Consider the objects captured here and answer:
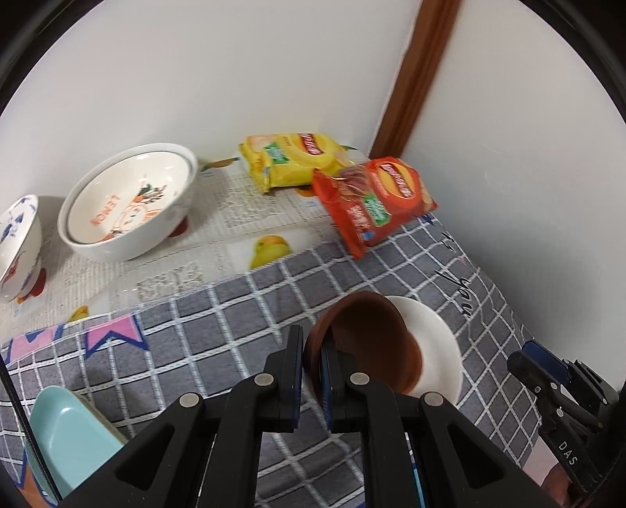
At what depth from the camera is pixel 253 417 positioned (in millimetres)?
60

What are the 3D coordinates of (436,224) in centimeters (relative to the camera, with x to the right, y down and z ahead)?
(21.8, -8.2, 36.6)

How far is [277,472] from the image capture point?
5.66 inches

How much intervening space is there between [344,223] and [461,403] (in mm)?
256

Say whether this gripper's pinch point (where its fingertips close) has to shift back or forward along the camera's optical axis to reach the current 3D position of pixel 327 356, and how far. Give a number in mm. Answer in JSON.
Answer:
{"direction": "back", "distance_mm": 36}

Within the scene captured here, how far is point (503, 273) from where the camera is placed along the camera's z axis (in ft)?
1.27

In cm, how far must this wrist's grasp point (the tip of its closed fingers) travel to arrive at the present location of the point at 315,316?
10.8

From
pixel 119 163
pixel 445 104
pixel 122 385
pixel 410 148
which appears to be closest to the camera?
pixel 122 385

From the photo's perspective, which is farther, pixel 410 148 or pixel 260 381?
pixel 410 148

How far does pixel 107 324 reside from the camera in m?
0.18

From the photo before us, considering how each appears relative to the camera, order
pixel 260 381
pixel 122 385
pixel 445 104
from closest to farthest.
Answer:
pixel 260 381 < pixel 122 385 < pixel 445 104

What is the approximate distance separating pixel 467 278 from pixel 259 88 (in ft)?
1.42

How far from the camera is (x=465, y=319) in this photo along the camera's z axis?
0.25 m

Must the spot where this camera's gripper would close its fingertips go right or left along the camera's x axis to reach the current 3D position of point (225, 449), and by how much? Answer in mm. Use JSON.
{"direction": "left", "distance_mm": 21}

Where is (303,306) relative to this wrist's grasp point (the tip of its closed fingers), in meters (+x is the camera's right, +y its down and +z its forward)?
(-0.005, 0.001, 0.110)

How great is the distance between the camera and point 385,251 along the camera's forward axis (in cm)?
31.3

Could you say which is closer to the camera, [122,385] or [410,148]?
[122,385]

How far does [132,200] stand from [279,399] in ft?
1.12

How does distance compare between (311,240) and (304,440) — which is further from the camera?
(311,240)

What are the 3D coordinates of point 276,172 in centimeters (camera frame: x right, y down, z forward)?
(-4.3, -13.3, 30.1)

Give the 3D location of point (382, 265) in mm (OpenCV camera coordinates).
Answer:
(93, -8, 296)

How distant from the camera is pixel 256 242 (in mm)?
269

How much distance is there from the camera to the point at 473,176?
0.38m

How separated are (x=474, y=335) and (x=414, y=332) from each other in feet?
0.45

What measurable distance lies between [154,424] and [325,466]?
16.9cm

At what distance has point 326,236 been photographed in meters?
0.29

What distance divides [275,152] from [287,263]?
0.16 m
